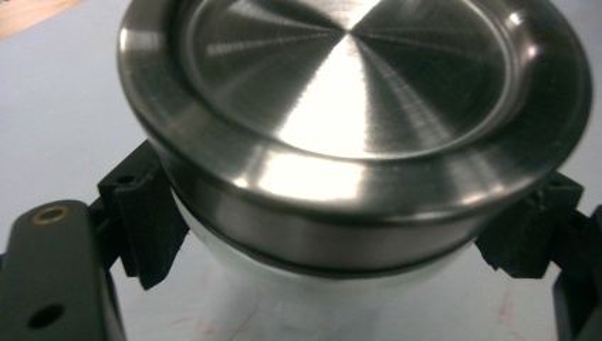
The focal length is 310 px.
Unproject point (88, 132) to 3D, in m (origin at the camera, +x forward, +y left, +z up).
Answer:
(0.204, 0.142, 0.025)

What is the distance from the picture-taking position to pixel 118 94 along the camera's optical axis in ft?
0.732

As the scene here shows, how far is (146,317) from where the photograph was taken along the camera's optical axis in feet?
0.481

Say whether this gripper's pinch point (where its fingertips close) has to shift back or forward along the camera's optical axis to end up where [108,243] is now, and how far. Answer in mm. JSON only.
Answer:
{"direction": "back", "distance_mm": 37}

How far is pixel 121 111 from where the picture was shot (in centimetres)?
21.5

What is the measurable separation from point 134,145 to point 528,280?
0.241m

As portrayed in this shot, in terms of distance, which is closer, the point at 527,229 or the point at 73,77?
the point at 527,229

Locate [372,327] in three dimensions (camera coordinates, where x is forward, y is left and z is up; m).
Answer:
(0.146, -0.034, -0.074)

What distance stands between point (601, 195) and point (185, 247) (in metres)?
0.244

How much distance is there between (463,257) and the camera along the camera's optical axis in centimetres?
16.3

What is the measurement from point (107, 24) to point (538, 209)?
0.326m

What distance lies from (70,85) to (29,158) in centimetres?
6.5

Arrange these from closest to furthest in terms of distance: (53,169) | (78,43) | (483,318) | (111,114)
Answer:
(483,318) < (53,169) < (111,114) < (78,43)

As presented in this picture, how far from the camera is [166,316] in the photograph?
0.147 metres

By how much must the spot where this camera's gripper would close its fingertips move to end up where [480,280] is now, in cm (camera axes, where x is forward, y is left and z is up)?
(4.9, -8.7, -6.1)

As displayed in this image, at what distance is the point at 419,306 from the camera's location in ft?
0.494

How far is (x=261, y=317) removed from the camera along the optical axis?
0.484 ft

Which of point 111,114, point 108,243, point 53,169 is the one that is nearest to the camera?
point 108,243

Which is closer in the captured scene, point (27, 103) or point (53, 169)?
point (53, 169)

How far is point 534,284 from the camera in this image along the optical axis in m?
0.156

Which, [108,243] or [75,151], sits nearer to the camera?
[108,243]

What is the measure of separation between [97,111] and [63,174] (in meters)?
0.051

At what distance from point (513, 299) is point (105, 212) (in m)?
0.180

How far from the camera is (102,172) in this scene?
188mm

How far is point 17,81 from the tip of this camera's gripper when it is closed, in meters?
0.256

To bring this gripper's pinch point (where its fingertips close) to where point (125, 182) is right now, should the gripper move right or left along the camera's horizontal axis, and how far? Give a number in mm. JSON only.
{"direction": "left", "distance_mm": 48}

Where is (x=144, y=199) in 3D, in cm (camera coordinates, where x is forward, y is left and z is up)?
(7.2, 3.7, -0.7)
